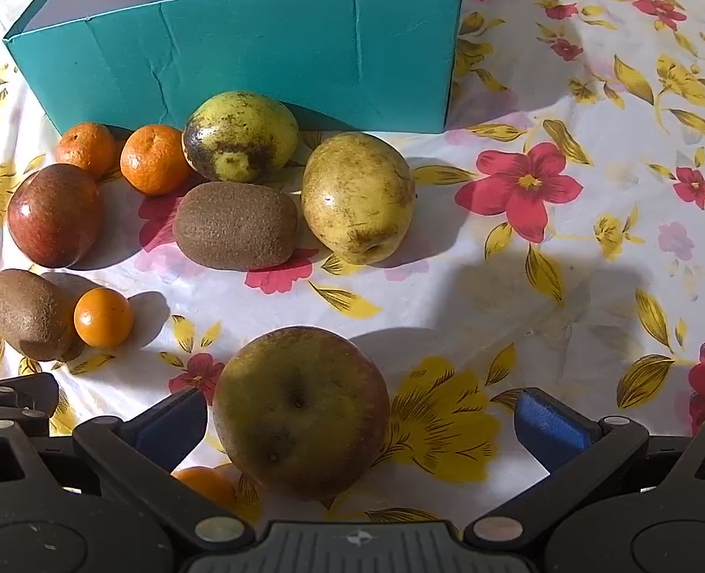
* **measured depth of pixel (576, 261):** 24.4 centimeters
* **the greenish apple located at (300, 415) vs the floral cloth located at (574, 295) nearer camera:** the greenish apple
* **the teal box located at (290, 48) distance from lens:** 22.9 centimeters
